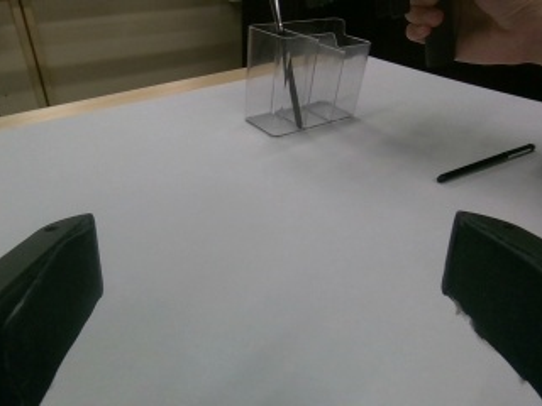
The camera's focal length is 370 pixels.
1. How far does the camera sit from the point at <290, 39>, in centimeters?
I'd say 33.7 cm.
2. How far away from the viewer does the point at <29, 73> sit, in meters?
I'd estimate 1.210 m.
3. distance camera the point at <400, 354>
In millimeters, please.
Around 197 mm.
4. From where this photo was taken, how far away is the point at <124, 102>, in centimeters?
The depth is 48.8 cm.
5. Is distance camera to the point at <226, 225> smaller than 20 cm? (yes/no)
No
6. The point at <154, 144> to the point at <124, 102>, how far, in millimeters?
Around 177 mm.
